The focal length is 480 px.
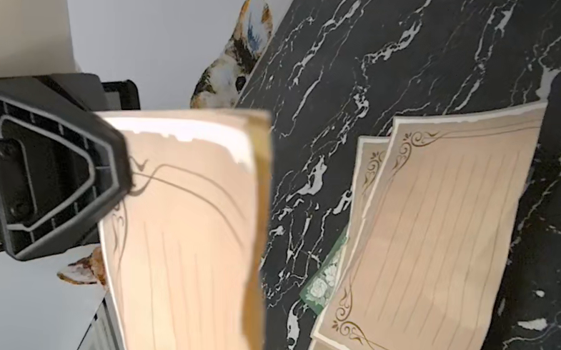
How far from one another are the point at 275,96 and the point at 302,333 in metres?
0.30

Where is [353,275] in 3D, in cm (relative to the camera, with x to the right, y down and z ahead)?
(5.7, 7.9, 39.8)

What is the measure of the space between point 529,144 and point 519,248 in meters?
0.06

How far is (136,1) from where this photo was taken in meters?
0.65

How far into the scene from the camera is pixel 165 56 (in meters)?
0.69

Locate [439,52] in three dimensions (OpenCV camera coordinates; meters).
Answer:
(0.134, -0.097, 0.445)

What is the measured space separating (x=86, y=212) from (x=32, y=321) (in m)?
0.71

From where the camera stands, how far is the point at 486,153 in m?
0.34

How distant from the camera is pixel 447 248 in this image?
34.3 centimetres

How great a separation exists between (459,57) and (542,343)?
0.23 m

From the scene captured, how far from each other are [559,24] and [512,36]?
0.108ft

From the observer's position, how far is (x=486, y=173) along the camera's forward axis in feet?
1.10

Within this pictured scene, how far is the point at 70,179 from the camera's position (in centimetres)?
17.1

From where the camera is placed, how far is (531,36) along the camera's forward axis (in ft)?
1.25

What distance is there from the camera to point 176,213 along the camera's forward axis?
0.376 ft

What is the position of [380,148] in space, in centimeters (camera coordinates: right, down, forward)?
(8.3, -2.0, 43.3)

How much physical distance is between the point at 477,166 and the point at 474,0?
161 millimetres

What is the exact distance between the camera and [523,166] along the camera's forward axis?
1.025ft
